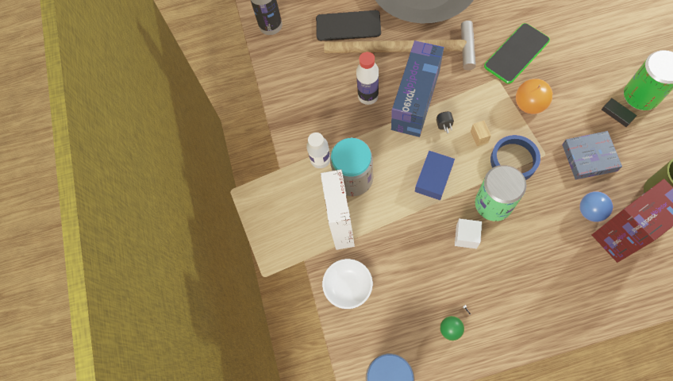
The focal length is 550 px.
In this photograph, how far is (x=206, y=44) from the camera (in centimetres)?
227.2

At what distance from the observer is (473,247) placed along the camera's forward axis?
3.444 feet

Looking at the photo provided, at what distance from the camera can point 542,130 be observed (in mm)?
1135

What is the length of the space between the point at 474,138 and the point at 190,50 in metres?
1.509

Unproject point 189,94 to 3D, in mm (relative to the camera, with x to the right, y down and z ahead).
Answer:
(-433, -281, 1625)

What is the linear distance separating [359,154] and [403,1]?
0.461 m

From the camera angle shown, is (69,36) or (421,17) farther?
(421,17)

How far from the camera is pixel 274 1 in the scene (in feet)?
3.912

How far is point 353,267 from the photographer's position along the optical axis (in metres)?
1.047

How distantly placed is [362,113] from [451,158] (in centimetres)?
21.6

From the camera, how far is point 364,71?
1.082 metres

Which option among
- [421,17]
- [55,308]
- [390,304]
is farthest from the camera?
[55,308]

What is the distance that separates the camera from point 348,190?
108.0 centimetres

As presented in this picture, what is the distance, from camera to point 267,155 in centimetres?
206.9

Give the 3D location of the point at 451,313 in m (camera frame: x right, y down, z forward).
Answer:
(0.212, 0.227, 1.016)

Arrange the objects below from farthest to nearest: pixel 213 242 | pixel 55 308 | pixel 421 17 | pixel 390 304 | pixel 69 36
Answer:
pixel 55 308 > pixel 213 242 > pixel 421 17 > pixel 390 304 > pixel 69 36

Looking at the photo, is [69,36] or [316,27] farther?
[316,27]

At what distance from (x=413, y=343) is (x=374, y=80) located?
51.2 centimetres

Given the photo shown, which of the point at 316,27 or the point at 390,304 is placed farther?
the point at 316,27

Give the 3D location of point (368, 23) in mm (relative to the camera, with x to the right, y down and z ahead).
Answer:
(73, -378, 1251)

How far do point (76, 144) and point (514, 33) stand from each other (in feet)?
3.038

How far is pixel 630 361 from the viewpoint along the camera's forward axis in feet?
5.647

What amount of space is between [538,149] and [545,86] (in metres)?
0.128
